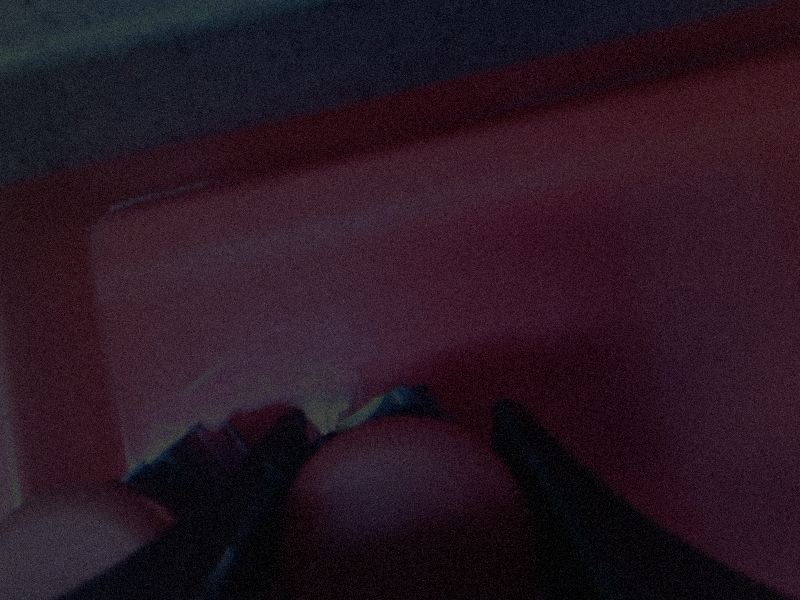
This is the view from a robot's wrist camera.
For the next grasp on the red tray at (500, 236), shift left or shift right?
right
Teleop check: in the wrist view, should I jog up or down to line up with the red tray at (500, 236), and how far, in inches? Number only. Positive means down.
-0.8
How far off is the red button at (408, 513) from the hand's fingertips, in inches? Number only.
1.4
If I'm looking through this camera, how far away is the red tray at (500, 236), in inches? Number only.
7.0
